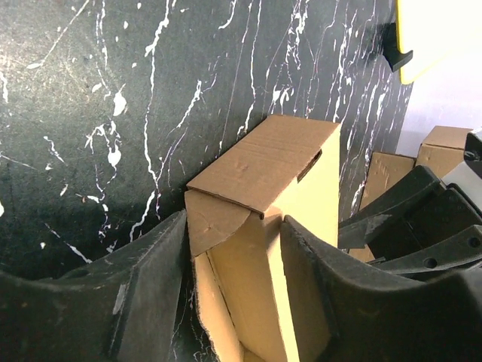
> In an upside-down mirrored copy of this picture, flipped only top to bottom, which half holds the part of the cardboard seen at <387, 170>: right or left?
right
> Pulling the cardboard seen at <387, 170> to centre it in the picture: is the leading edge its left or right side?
left
